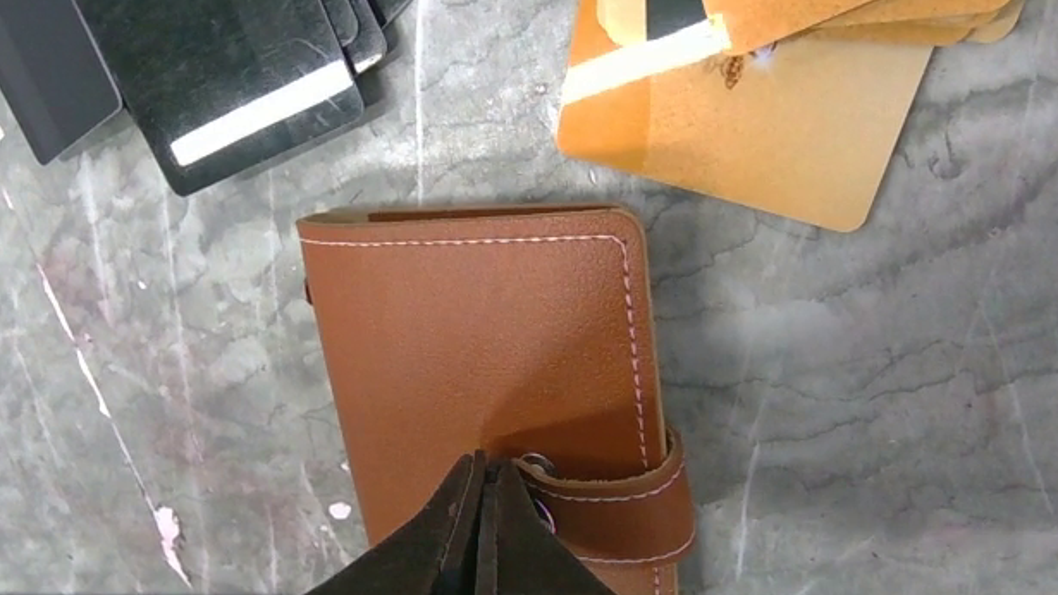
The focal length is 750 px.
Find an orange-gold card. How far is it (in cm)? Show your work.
Location: (768, 131)
Endpoints: (569, 68), (895, 141)
Apparent span = sqrt((895 - 569)**2 + (141 - 68)**2) = 334 px
Physical span ~ 5.3 cm
Distance = focal length * physical span / apparent span = 750 * 5.3 / 334 = 11.9 cm
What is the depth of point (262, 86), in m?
0.149
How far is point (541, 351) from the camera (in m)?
0.135
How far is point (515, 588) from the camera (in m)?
0.082
